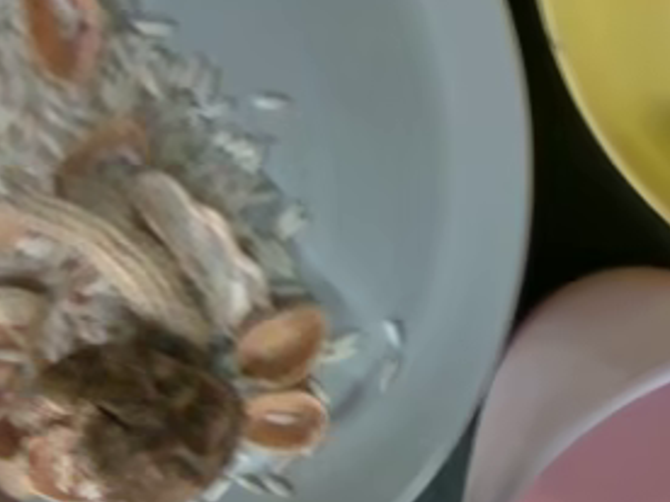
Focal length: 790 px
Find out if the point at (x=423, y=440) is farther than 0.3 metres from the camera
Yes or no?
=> No
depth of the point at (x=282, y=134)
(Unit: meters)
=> 0.154
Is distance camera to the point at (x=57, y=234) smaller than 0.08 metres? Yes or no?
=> No
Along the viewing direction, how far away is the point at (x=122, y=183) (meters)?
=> 0.152
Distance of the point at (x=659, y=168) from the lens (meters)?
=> 0.119
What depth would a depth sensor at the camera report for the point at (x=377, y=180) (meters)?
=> 0.152
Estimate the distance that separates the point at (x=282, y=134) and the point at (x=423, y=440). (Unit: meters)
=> 0.065
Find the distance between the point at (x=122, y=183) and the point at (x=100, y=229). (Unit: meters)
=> 0.009
